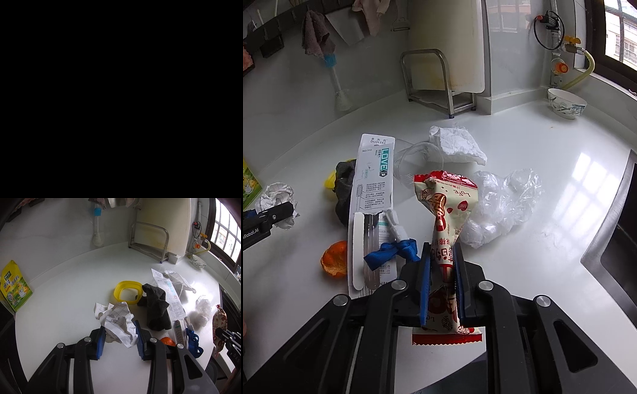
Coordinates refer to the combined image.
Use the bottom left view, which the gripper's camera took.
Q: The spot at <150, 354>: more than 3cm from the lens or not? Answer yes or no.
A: Yes.
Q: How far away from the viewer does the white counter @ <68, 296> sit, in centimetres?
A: Its depth is about 24cm.
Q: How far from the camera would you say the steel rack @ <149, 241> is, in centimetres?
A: Looks like 37cm.
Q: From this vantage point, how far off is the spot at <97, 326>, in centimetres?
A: Approximately 19cm.
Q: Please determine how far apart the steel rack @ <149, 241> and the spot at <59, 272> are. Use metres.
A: Somewhere around 0.43m.
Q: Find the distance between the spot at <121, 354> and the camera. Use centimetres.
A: 16cm, roughly.
